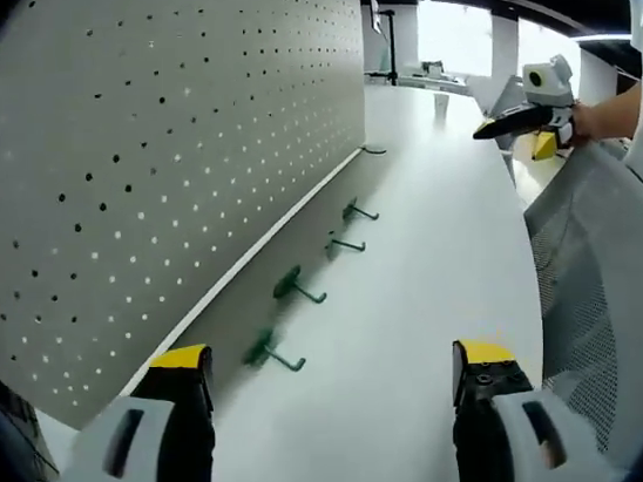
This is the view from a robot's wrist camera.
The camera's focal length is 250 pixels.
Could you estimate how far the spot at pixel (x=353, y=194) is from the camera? 16in
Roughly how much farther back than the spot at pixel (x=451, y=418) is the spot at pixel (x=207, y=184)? 3in
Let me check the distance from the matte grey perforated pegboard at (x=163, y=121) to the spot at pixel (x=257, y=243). 8in
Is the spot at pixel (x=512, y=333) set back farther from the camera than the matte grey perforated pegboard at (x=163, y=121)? yep
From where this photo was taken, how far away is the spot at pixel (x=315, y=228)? 13in
